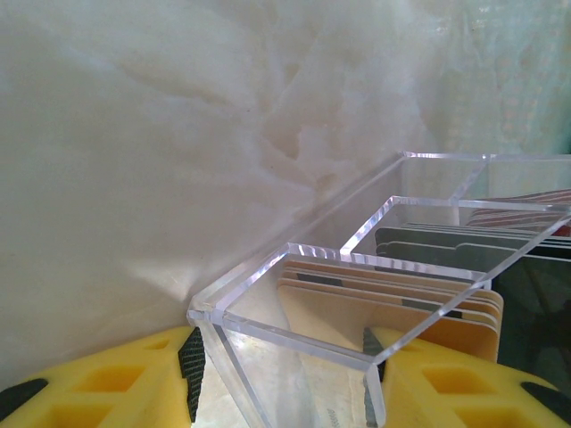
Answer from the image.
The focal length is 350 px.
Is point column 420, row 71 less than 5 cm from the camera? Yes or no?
no
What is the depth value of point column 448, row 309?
7.7 cm
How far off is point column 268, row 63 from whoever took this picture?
8.7 cm
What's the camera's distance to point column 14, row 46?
5.7 cm
